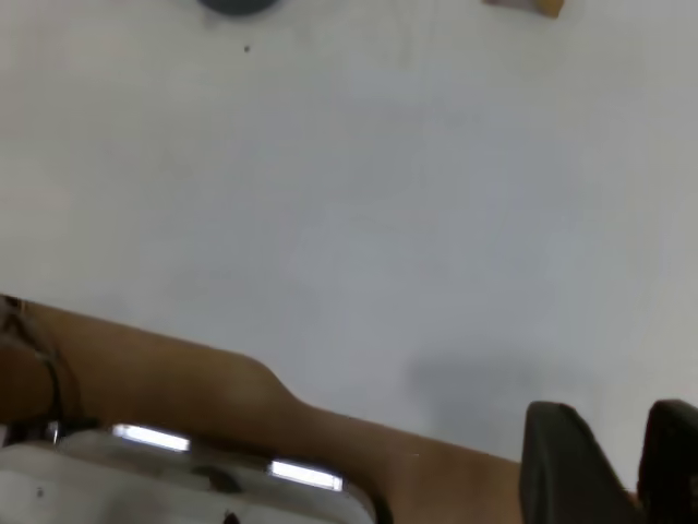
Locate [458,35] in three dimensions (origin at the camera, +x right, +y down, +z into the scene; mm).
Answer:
(94, -191, 548)

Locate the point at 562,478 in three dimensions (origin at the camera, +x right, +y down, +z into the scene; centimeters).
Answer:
(3.1, 3.0, 9.5)

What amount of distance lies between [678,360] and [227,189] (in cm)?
38.5

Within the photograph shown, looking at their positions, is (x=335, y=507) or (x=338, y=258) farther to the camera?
(x=338, y=258)

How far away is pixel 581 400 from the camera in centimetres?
52.5

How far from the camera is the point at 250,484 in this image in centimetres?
48.5

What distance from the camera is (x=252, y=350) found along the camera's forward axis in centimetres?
54.0

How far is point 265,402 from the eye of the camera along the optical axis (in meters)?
0.53

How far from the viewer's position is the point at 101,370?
54.1 centimetres

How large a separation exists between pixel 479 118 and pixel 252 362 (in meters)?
0.27

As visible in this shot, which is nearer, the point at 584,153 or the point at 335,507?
the point at 335,507

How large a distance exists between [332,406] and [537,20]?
14.00 inches

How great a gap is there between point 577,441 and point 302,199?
454 mm

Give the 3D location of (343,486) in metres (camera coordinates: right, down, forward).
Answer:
(0.000, 0.167, 0.510)

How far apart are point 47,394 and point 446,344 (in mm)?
325

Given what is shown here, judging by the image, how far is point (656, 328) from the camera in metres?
0.53

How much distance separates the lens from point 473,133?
54.4 centimetres

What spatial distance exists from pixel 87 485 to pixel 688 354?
0.46 meters

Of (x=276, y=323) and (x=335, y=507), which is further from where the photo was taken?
(x=276, y=323)

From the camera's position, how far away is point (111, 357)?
1.775 ft

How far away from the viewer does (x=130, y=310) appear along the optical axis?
1.791 feet
